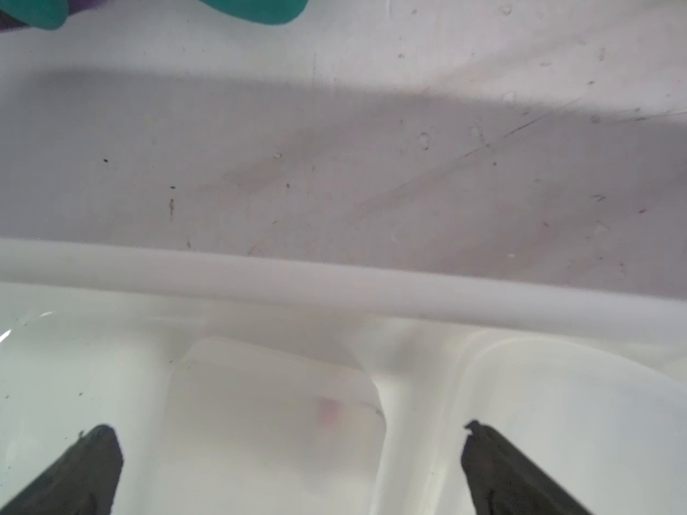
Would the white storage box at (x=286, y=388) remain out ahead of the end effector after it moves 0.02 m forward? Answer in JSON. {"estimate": true}
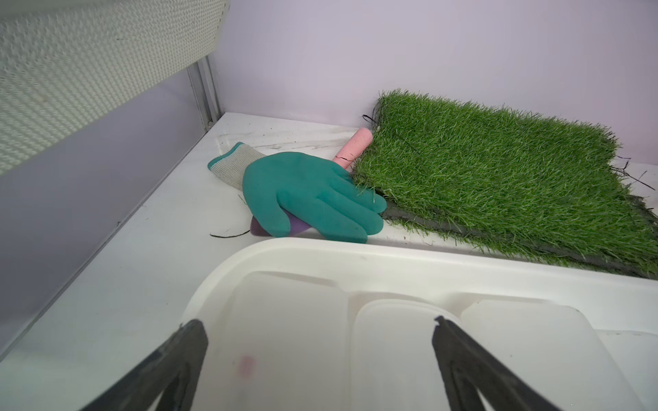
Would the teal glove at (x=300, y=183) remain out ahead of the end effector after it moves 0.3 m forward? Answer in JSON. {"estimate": false}
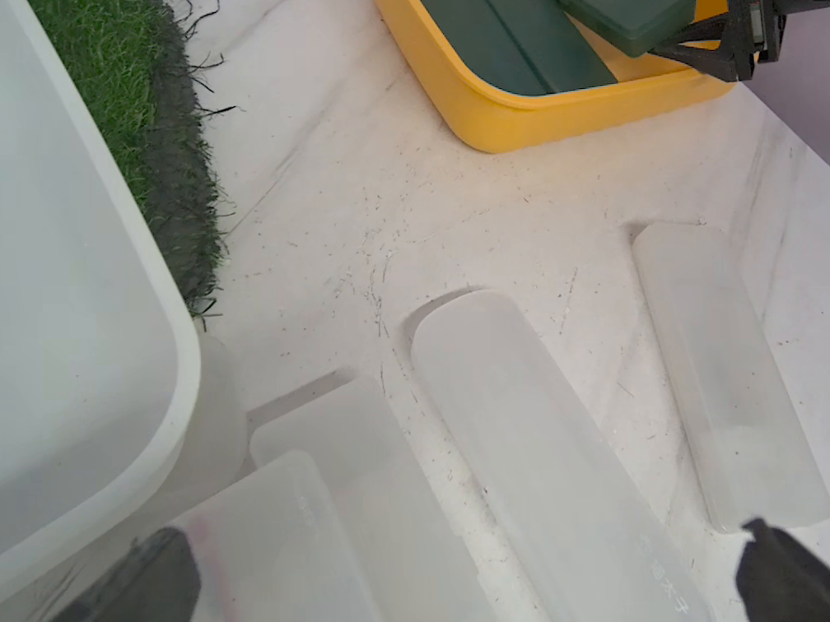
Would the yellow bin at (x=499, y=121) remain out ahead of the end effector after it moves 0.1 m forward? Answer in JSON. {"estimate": true}
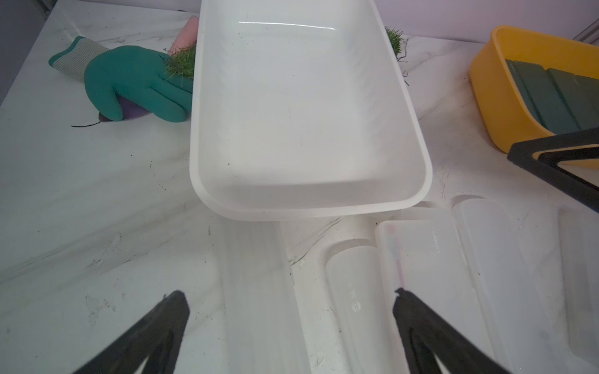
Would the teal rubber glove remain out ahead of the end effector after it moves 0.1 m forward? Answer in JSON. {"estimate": true}
